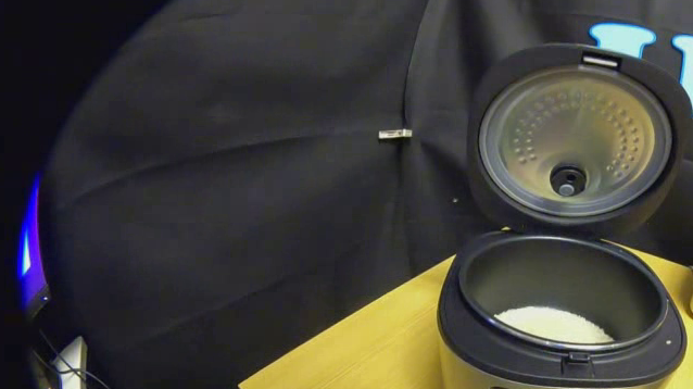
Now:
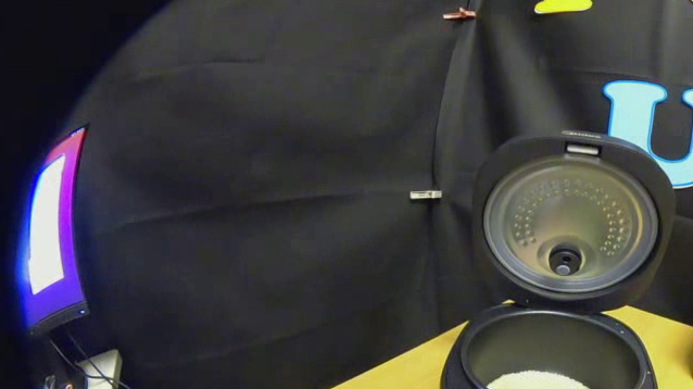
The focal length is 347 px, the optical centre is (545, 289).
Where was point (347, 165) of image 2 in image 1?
[312, 106]
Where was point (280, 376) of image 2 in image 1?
[246, 339]
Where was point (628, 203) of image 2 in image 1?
[642, 119]
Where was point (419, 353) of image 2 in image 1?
[394, 298]
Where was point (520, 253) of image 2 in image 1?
[519, 173]
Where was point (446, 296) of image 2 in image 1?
[418, 240]
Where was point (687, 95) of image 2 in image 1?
[677, 40]
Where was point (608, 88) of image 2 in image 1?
[595, 29]
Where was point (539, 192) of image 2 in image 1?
[545, 104]
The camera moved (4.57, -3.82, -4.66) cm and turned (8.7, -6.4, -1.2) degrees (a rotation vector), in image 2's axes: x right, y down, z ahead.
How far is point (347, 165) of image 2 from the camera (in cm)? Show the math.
In image 1: (312, 106)
Lens distortion: too large to triangulate
Depth ≈ 72.4 cm
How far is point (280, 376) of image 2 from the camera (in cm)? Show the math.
In image 1: (246, 339)
Lens distortion: too large to triangulate
Depth ≈ 69.5 cm
